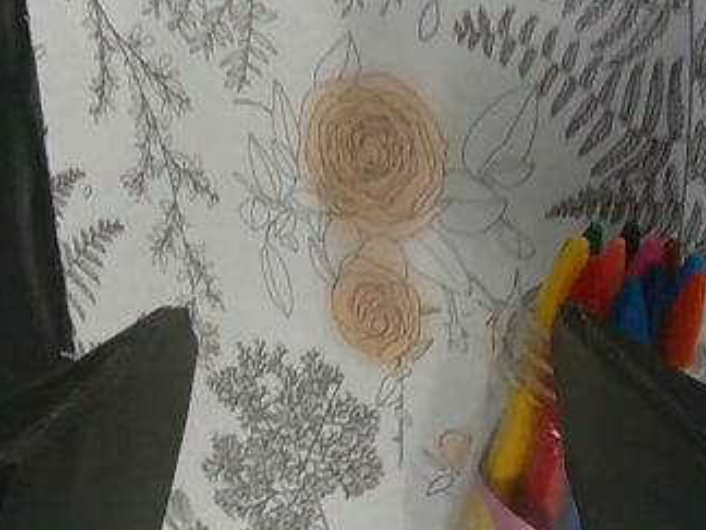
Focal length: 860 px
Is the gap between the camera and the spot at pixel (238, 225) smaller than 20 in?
yes

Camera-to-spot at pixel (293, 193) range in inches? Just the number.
8.7

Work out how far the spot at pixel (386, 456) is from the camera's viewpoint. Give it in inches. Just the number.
9.3

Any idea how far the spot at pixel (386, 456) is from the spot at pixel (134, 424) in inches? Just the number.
5.1

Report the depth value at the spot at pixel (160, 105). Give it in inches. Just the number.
9.2

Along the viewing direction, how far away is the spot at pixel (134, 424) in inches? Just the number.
4.6

